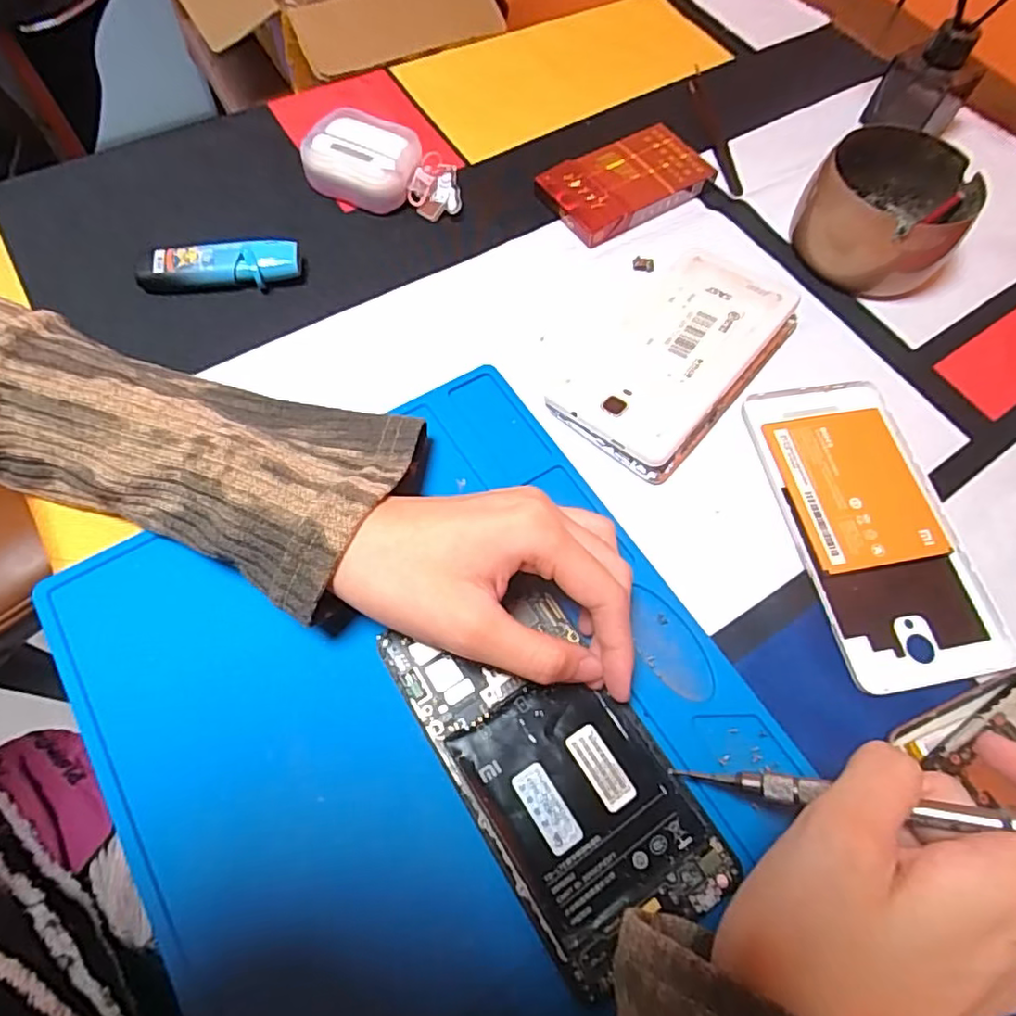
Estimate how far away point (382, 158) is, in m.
0.35
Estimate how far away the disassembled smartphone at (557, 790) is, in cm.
23.6
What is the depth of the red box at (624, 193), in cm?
38.2
